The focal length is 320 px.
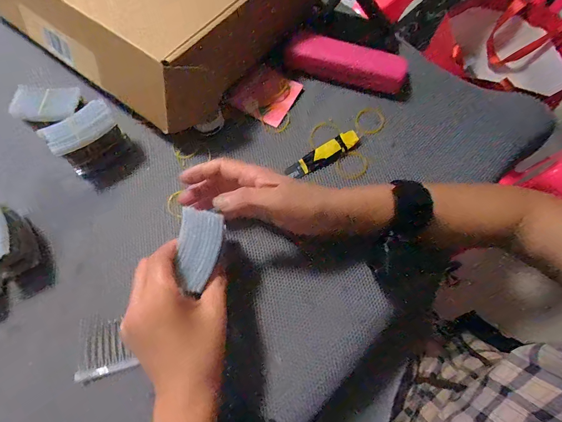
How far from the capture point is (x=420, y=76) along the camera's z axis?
1.305ft

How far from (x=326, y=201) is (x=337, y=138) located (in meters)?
0.104

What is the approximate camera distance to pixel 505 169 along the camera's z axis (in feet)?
0.956

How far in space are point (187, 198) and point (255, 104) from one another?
15.7cm

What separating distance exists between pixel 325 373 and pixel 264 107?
1.010ft

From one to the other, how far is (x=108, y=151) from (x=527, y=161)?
414mm

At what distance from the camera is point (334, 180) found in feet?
1.196

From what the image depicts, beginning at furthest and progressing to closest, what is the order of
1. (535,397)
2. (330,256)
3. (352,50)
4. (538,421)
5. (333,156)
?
(352,50) → (333,156) → (330,256) → (535,397) → (538,421)

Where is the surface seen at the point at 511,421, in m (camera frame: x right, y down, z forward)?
(0.160, 0.146, 0.223)

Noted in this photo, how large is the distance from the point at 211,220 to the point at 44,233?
0.200 m

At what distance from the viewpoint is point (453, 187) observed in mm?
359

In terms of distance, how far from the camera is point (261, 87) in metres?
0.395

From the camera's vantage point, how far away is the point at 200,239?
27.1 cm

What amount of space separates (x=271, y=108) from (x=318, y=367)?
299 mm

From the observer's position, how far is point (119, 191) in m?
0.367

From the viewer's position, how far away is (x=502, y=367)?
26.4 cm

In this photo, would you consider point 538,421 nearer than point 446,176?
Yes

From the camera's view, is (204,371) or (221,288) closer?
(204,371)

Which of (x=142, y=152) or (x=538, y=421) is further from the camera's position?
(x=142, y=152)

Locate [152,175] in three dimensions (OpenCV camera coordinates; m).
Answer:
(-0.150, -0.042, 0.374)

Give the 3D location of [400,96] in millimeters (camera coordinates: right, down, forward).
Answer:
(140, -134, 378)

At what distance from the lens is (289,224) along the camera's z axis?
33.1 centimetres

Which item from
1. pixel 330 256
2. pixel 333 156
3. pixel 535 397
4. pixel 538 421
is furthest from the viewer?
pixel 333 156
